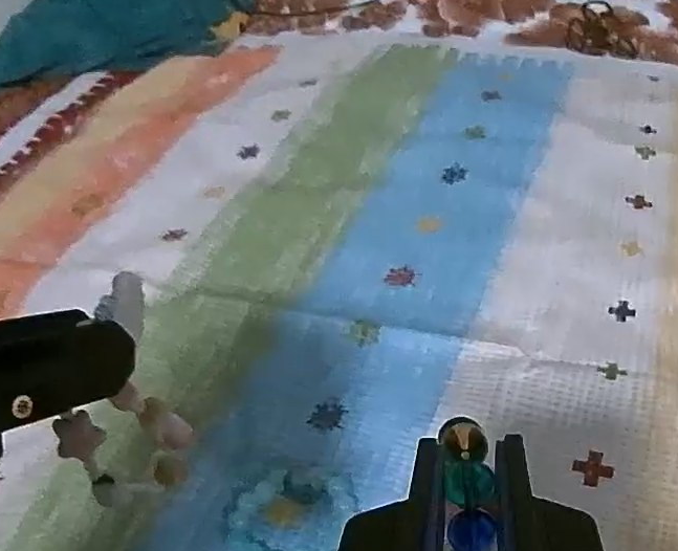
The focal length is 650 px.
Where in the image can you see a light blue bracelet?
[283,509]

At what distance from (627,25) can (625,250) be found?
0.399 meters

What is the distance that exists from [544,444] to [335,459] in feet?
0.348

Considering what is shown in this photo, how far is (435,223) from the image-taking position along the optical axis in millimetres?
448

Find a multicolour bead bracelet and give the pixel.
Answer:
(466, 530)

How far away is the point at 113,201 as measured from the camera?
0.551 metres

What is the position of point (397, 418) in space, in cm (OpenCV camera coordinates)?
(3.0, 7.4, 33.0)

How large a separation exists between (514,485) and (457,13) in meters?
0.734

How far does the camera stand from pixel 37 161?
0.661 m

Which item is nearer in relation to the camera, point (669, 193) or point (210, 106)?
point (669, 193)

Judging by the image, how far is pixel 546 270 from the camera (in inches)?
15.40

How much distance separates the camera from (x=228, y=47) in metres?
0.778

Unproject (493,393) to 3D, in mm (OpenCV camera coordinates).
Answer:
(80, 62, 328)

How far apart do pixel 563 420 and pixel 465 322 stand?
89 mm

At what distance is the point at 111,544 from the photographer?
30.3 cm

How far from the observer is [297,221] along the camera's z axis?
48.0cm

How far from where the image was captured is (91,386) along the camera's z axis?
5.64 inches

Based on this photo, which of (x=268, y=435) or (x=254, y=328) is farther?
(x=254, y=328)

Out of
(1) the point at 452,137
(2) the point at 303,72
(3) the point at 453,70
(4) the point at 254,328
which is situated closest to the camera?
(4) the point at 254,328
